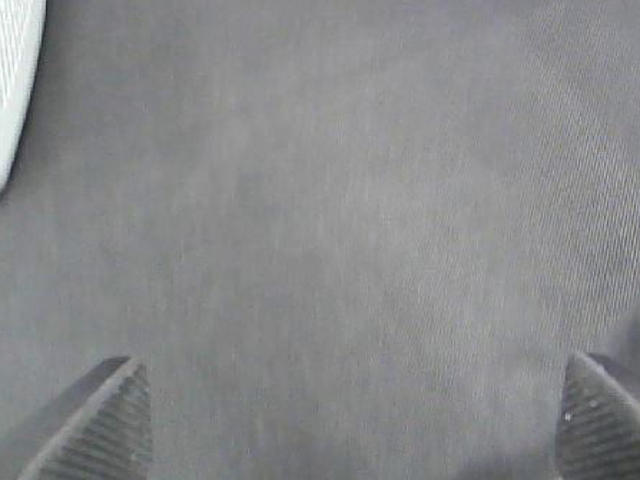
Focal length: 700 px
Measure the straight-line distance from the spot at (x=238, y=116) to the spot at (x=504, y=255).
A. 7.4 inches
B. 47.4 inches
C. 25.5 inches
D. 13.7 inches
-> A
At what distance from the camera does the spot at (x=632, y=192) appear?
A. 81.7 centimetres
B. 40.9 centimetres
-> B
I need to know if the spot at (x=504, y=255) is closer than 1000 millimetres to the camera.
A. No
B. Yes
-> B
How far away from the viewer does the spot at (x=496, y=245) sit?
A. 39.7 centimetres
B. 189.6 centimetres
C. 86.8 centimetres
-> A
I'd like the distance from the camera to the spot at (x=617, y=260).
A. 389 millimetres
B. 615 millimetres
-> A
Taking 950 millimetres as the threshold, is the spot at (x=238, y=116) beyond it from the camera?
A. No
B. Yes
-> A
